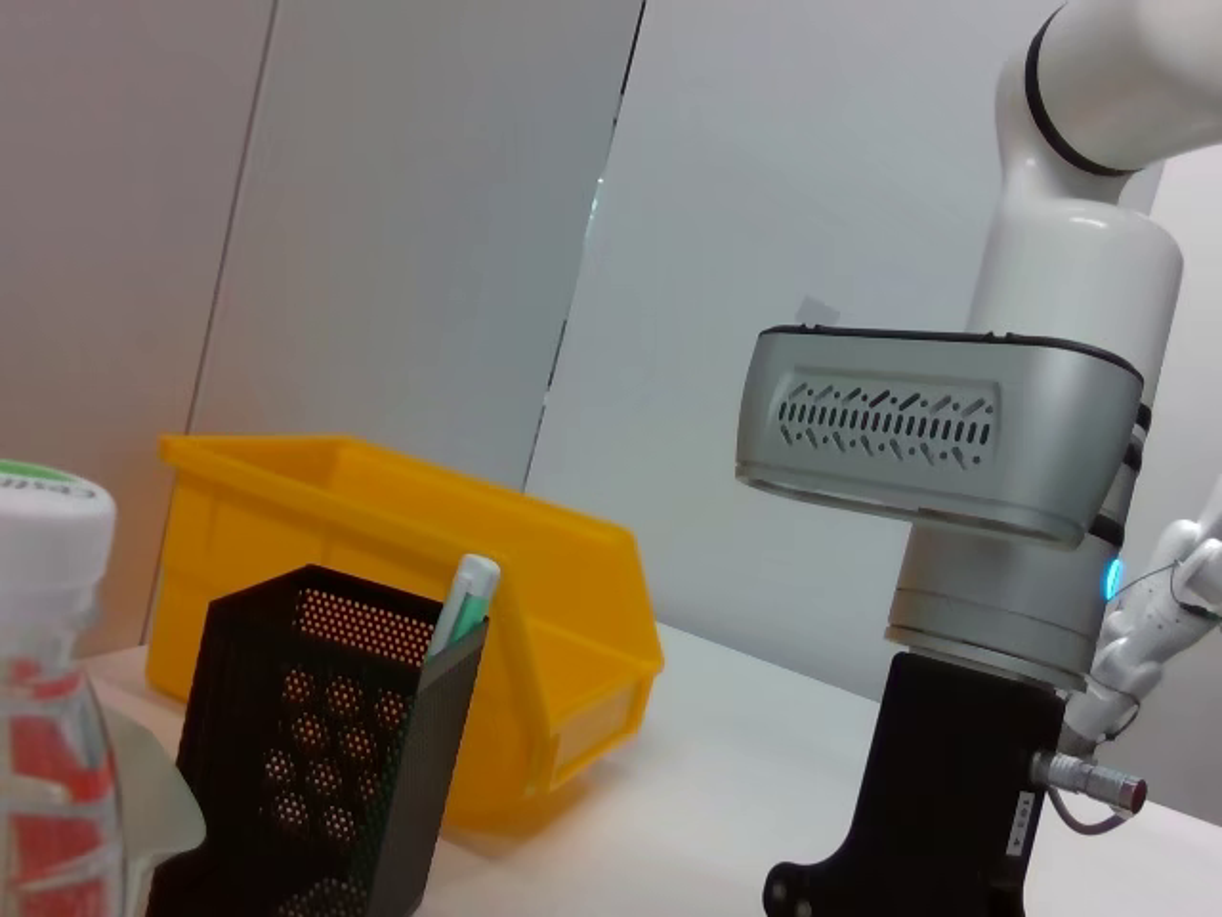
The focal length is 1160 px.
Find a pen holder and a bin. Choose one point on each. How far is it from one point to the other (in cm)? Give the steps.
Pen holder: pixel (325, 765), depth: about 35.7 cm
Bin: pixel (554, 631), depth: about 59.7 cm
Offset across the image: about 6.1 cm
Depth offset = 59.7 - 35.7 = 24.0 cm
Straight-line distance = sqrt(offset across the image^2 + depth offset^2) = sqrt(6.1^2 + 24.0^2) = 24.8 cm
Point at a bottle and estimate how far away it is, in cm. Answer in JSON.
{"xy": [48, 631], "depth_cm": 17.5}
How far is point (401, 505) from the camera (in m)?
0.630
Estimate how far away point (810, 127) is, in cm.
87.4
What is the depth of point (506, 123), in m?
0.779
